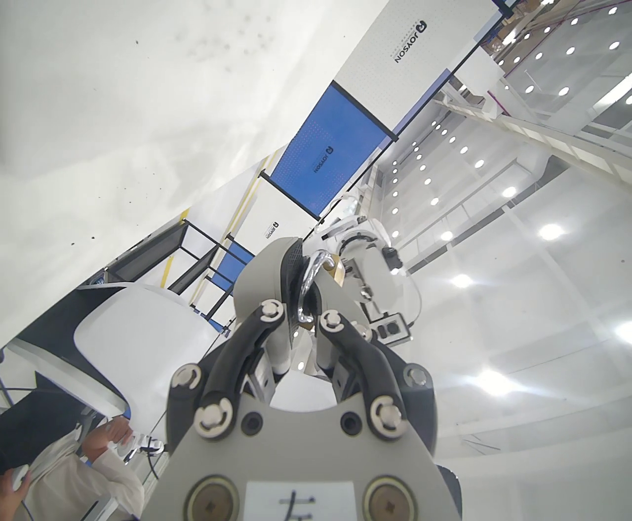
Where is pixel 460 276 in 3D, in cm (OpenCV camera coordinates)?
(571.7, 56.9, 869.1)

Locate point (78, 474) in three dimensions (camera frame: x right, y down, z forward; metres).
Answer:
(-0.871, 0.812, 0.778)

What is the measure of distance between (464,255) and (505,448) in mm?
6231

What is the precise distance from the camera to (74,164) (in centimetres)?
13.4

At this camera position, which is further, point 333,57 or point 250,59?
point 333,57

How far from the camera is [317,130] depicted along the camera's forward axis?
2.959 m

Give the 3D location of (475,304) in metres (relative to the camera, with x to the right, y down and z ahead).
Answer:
(5.845, 1.496, 8.044)

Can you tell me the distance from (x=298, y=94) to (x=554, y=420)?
9310 millimetres

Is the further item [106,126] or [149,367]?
[149,367]

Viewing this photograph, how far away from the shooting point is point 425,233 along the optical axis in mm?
10313

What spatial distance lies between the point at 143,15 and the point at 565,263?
9799 millimetres

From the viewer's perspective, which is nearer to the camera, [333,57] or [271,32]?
[271,32]

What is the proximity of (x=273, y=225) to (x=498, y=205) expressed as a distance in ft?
30.059

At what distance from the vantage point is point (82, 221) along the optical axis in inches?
7.00

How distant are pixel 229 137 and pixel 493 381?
379.96 inches

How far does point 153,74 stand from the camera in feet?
0.445

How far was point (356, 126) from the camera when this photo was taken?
280.0 centimetres

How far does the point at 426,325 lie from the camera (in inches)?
349.08

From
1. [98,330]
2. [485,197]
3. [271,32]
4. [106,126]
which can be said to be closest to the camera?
[106,126]

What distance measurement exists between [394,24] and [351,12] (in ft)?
9.114

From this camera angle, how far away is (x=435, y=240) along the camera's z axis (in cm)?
989.2

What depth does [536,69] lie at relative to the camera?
7.752 m

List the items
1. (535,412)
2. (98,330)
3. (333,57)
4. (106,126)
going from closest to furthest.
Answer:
(106,126), (98,330), (333,57), (535,412)
